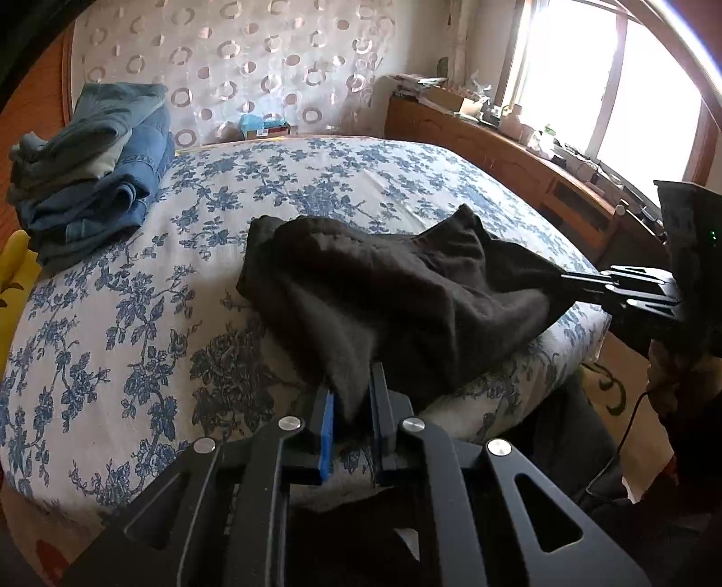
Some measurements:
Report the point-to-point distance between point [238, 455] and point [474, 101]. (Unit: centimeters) 207.0 centimetres
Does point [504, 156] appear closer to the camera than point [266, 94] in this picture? yes
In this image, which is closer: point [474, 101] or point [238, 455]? point [238, 455]
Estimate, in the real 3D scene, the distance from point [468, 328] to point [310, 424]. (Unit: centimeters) 9.4 centimetres
